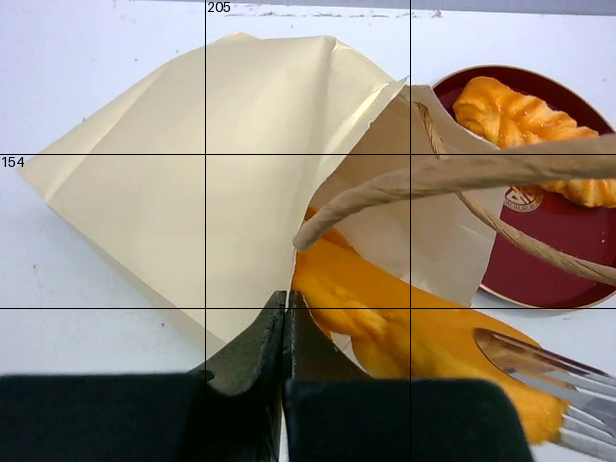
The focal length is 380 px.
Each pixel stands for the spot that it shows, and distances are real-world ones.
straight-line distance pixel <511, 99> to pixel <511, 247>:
176 mm
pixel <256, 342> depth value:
93 mm
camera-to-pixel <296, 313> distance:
116 mm
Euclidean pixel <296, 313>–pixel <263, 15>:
451 mm
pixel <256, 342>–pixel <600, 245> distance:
491 mm
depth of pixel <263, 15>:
454 mm
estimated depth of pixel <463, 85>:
461 mm
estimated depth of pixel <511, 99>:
436 mm
